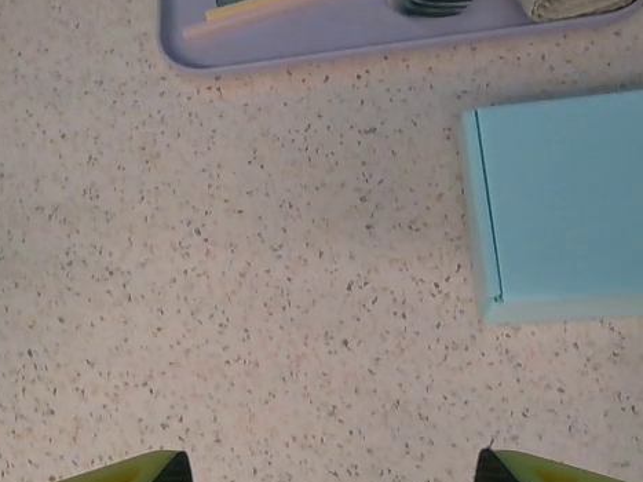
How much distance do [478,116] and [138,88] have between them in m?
0.223

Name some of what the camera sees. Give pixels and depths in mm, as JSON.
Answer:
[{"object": "folded box", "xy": [627, 203], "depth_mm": 253}]

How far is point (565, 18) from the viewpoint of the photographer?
319 mm

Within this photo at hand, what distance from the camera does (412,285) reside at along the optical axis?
0.297 meters

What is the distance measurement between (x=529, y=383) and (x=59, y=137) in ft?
1.076

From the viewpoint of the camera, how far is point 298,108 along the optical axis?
1.123 feet

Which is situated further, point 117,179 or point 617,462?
point 117,179

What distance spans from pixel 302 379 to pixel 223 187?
0.126m

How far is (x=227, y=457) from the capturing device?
0.283 meters

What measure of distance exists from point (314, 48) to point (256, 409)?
0.224 meters

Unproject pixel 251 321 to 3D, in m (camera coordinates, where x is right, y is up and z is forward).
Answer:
(-0.040, -0.046, 0.304)

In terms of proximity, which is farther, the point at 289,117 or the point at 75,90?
the point at 75,90

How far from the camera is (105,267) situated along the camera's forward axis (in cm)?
32.8

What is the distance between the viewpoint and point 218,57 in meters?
0.358

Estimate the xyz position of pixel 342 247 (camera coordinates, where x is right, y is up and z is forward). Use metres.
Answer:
(0.012, -0.004, 0.310)

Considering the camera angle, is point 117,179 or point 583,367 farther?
point 117,179

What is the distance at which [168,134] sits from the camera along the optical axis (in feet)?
1.150

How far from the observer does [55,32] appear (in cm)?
39.0
